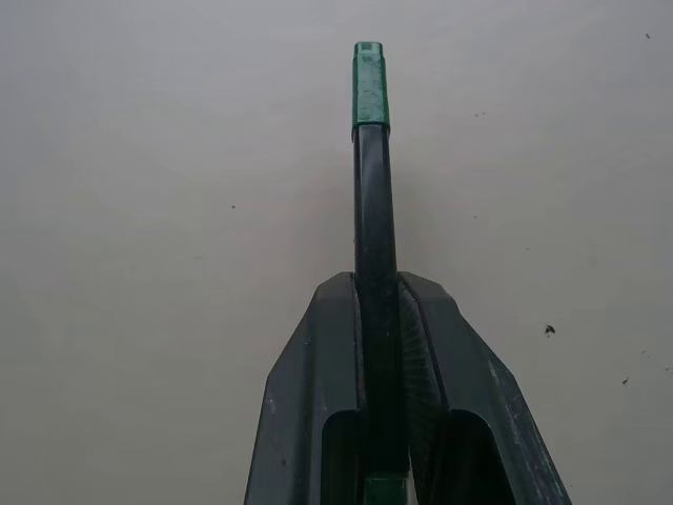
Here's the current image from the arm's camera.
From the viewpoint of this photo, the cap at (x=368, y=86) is 10 centimeters away.
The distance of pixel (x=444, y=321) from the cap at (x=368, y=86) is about 6 centimeters.
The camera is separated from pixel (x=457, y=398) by 6 centimeters.
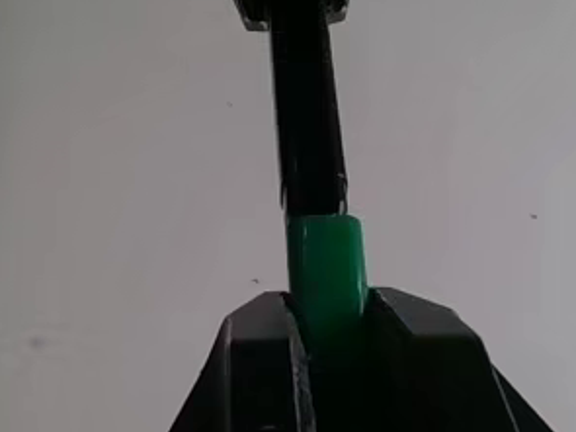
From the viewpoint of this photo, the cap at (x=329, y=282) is 9 centimeters away.
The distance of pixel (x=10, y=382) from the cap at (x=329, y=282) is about 11 centimeters.
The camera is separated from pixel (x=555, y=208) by 23 centimeters.
